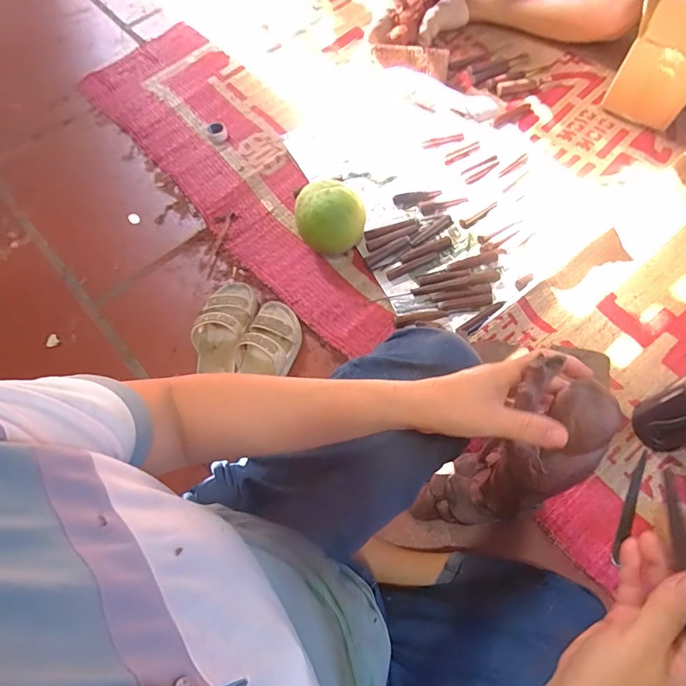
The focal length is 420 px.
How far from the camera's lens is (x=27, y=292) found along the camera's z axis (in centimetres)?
93.8

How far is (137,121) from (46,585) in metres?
1.185

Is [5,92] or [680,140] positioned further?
[5,92]

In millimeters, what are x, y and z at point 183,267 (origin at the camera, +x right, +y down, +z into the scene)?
(-324, -149, 930)

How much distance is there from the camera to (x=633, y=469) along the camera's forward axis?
0.646m

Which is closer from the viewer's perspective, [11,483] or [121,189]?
[11,483]

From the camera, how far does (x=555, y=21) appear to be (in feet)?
3.500

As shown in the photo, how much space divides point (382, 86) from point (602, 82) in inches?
20.45

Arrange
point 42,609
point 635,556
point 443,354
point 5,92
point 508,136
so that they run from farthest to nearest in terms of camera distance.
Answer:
point 5,92 → point 508,136 → point 443,354 → point 635,556 → point 42,609

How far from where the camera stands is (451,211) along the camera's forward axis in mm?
909

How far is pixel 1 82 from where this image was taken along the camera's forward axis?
122.1cm

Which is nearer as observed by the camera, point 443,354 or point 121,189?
point 443,354

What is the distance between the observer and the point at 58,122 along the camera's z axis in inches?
45.49

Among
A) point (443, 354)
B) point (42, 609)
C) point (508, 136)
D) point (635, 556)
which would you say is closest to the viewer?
point (42, 609)

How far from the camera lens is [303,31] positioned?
4.116 feet

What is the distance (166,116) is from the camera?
1131 mm

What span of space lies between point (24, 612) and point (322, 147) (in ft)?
3.420

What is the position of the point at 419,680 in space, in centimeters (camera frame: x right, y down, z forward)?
(8.4, 36.8, 41.7)

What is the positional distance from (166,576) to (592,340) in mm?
789

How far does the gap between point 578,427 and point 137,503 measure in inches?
12.07

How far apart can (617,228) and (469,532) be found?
0.673 meters

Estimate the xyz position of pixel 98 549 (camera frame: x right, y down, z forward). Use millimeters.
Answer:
(-120, 103, 210)

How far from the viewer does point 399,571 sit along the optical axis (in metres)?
0.559
